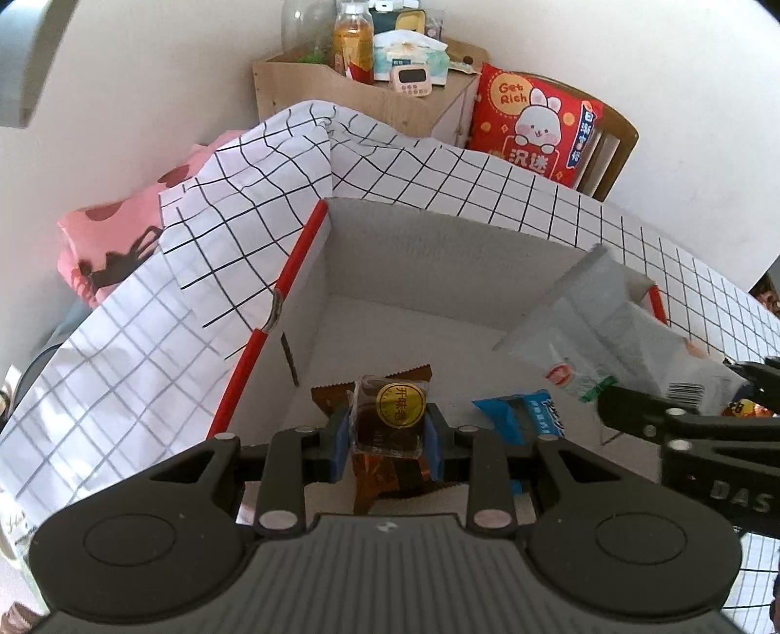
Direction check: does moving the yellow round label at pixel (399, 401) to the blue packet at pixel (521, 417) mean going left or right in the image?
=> right
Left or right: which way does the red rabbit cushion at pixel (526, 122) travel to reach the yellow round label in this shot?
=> left
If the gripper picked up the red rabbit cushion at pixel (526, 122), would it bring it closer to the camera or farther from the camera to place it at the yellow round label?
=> closer
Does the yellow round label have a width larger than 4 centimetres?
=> no
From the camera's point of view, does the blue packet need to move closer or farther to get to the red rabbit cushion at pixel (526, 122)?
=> farther
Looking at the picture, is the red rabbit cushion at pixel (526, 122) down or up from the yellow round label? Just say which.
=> up
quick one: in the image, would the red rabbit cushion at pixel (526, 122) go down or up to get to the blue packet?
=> down
